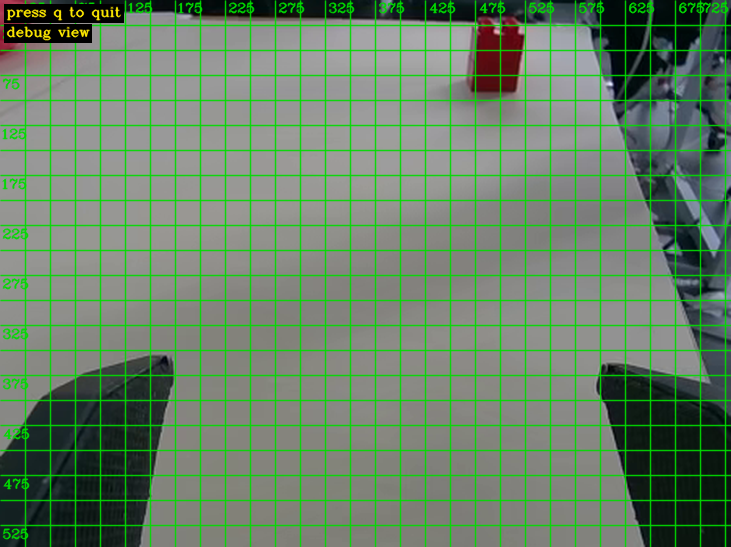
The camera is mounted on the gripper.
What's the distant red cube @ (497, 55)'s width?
36 millimetres
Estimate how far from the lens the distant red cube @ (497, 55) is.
450 millimetres
